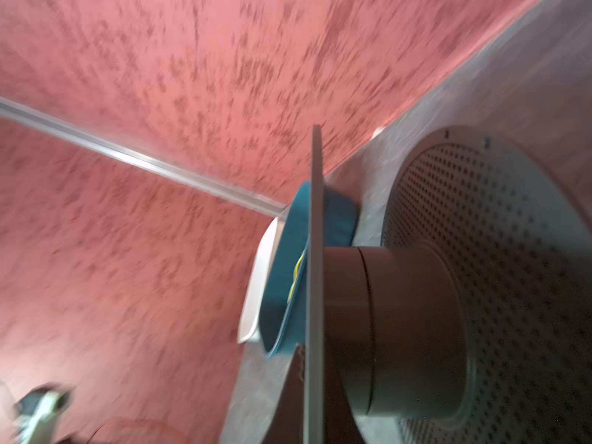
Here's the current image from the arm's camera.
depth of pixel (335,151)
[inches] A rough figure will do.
20 in

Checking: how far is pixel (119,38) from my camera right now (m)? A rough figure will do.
0.37 m

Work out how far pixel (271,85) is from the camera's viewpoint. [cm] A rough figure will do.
37 cm

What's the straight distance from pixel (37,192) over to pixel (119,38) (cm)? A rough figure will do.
62 cm

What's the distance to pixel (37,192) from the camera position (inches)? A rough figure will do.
29 in

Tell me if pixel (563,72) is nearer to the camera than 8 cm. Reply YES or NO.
NO

